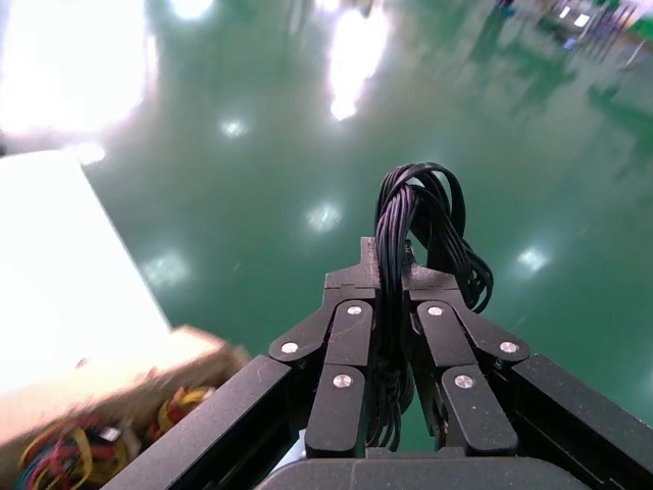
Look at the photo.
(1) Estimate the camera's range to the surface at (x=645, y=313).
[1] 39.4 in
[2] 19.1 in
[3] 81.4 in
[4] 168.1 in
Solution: [3] 81.4 in
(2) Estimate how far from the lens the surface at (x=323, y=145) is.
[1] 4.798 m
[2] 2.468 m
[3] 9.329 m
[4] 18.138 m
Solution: [2] 2.468 m
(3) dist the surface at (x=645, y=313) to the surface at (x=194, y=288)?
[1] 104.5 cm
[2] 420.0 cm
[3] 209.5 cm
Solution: [3] 209.5 cm
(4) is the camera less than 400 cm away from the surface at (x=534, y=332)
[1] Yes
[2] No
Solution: [1] Yes
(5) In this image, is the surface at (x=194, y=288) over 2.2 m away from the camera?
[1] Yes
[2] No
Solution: [2] No
